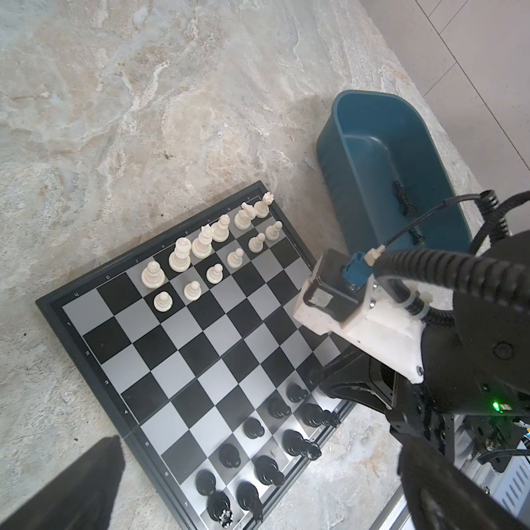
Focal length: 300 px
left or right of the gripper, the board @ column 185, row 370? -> Left.
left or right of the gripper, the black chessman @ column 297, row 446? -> Right.
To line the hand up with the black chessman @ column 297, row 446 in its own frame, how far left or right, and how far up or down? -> It's 3.5cm right and 15.6cm down.
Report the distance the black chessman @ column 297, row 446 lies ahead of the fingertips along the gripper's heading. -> Around 11.6cm forward.
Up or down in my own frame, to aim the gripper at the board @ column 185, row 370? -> Shift down.
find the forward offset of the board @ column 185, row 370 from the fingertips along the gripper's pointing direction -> 14.2cm forward.
